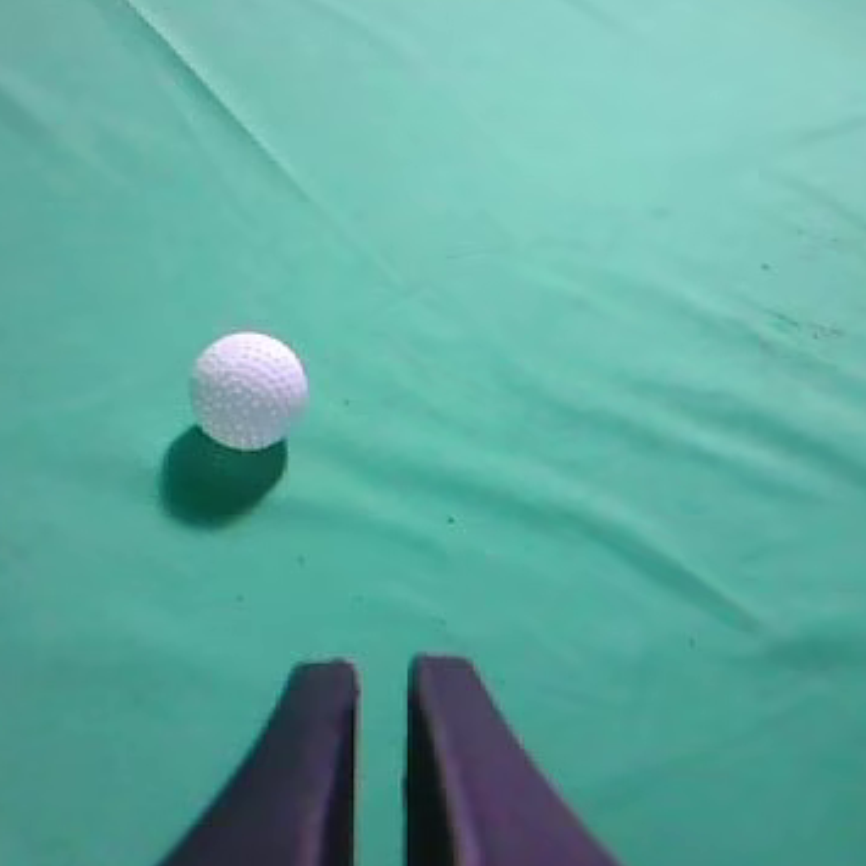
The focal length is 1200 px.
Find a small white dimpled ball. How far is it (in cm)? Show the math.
Pixel: (247, 384)
Edge pixels: (248, 332), (248, 450)
Span in pixels = 450 - 332 = 118 px
Actual span ~ 3.9 cm
Distance = focal length * actual span / span in pixels = 1200 * 3.9 / 118 = 39.7 cm
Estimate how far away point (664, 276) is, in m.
0.50
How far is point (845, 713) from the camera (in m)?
0.36
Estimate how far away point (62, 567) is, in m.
0.37
